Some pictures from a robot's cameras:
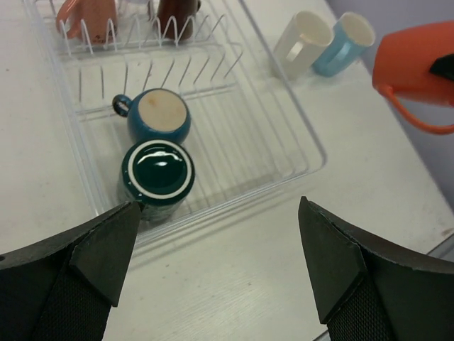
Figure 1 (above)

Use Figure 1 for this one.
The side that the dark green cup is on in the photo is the left.
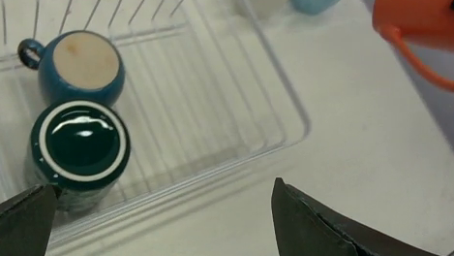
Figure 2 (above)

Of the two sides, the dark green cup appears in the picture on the left.
